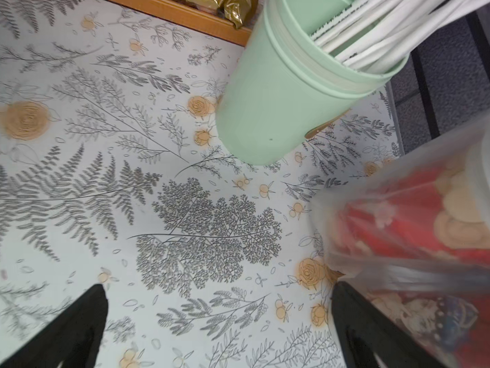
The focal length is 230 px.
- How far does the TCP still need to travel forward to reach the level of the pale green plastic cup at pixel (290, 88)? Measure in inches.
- 4.3 inches
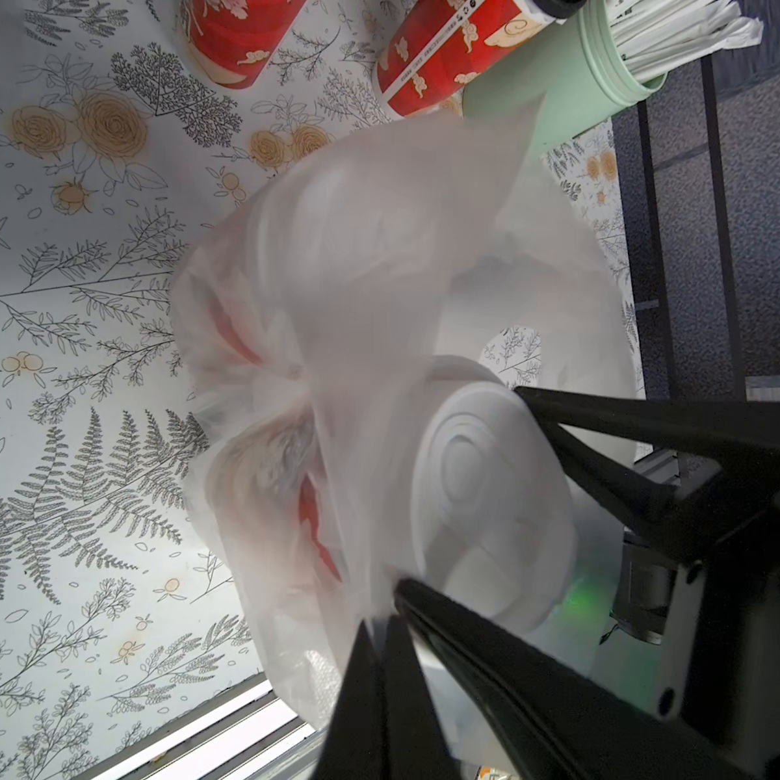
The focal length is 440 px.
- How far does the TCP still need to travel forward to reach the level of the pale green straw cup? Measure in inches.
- 15.0 inches
